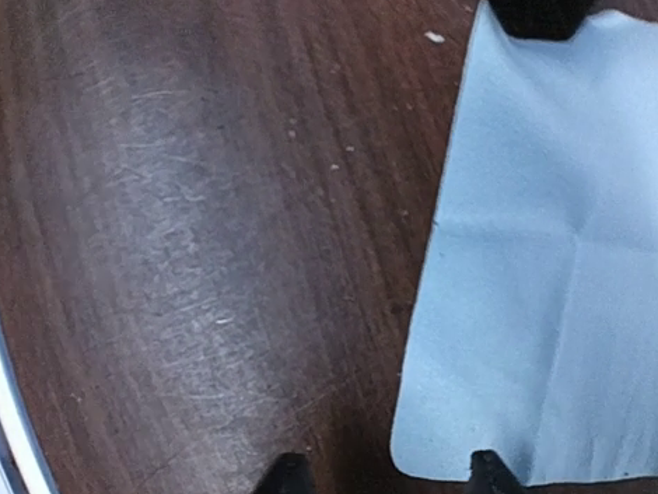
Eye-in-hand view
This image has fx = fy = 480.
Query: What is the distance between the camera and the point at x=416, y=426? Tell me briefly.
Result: Roughly 11.6cm from the viewpoint.
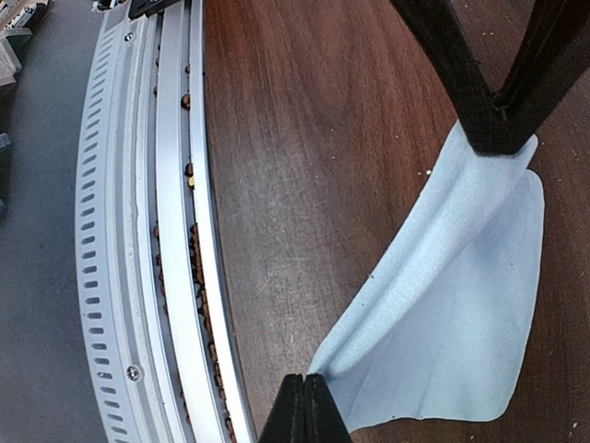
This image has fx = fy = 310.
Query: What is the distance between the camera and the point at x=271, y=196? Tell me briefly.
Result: Roughly 16.9cm from the viewpoint.
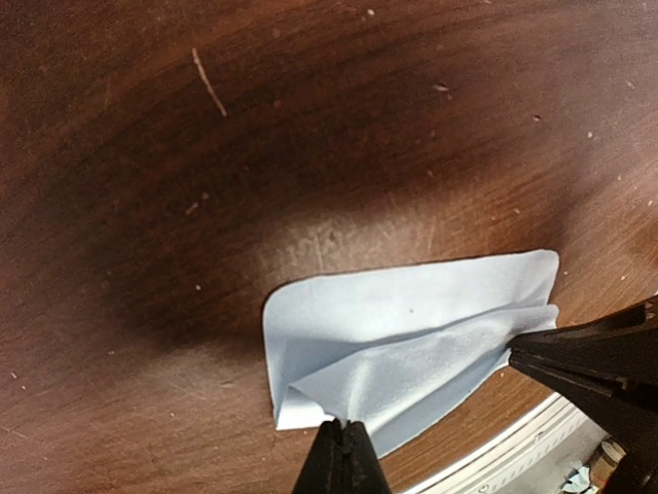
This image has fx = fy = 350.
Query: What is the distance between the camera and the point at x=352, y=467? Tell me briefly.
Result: Roughly 6.8cm from the viewpoint.
